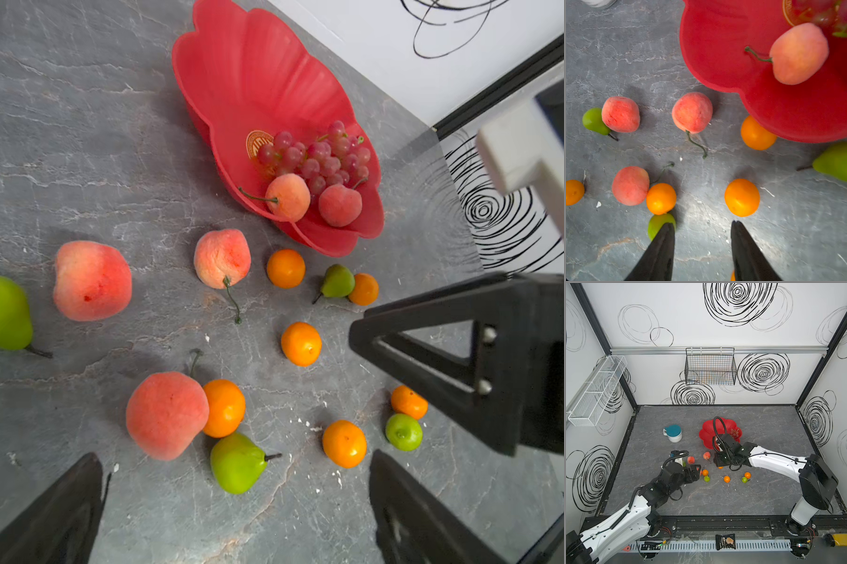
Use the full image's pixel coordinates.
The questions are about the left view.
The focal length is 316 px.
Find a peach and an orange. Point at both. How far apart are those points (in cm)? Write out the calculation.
Peach: at (167, 415), depth: about 16.0 cm
Orange: at (223, 407), depth: about 19.0 cm
Difference in the image plane: about 2.8 cm
Depth difference = 19.0 - 16.0 = 3.0 cm
Distance = sqrt(difference in the image plane^2 + depth difference^2) = sqrt(2.8^2 + 3.0^2) = 4.1 cm
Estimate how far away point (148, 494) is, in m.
0.180
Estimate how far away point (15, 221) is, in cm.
18.4
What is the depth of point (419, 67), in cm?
61.8
